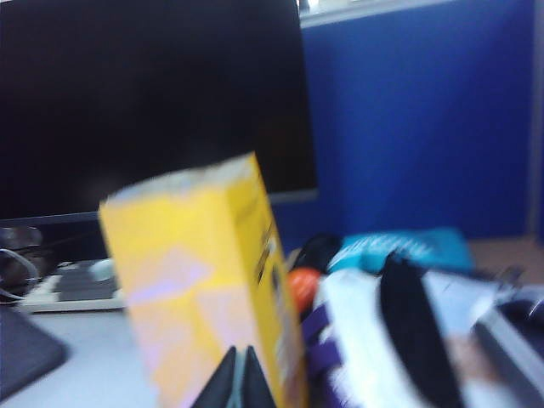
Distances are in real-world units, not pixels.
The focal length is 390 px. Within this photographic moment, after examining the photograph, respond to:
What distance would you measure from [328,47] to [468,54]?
0.227 meters

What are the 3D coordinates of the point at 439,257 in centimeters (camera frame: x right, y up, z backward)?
(25.4, -8.6, -60.7)

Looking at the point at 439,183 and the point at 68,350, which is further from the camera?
the point at 439,183

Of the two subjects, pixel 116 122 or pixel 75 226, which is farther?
pixel 75 226

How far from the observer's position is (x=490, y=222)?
712 mm

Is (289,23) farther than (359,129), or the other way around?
(359,129)

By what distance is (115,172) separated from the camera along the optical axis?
0.655 meters

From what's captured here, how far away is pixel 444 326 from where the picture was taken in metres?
0.426

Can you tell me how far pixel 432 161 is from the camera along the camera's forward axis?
0.694m

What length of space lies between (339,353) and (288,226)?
38.7 cm

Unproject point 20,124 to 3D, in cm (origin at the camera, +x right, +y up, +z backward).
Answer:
(-43.1, 13.2, -65.3)

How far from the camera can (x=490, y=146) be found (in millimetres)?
671

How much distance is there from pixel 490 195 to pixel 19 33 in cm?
83.1

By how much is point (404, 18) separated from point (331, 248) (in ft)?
1.302

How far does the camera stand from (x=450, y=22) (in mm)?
622

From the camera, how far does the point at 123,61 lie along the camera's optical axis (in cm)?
59.5

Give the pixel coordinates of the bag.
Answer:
[200,289]

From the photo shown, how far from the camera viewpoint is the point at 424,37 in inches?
24.99
